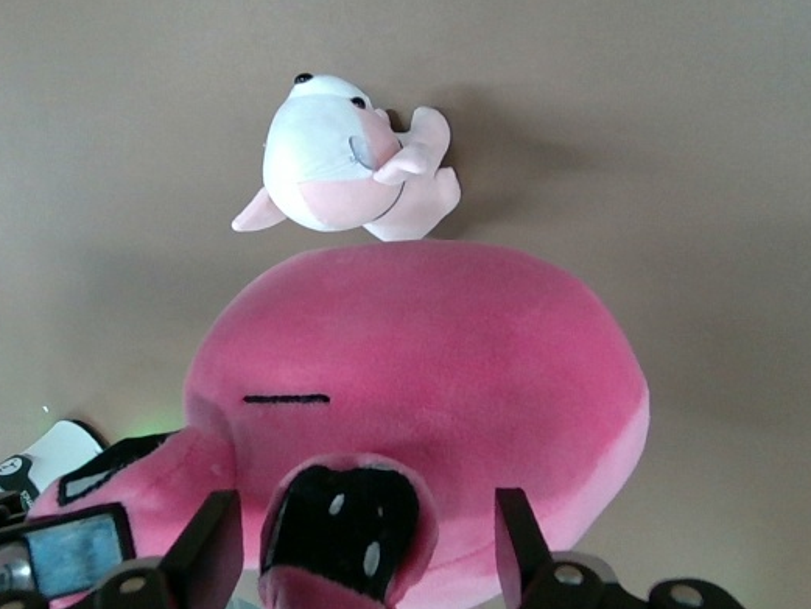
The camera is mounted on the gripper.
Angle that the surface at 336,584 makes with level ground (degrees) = 57
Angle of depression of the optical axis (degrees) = 55
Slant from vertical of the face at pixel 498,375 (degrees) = 54
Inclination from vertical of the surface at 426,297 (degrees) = 29
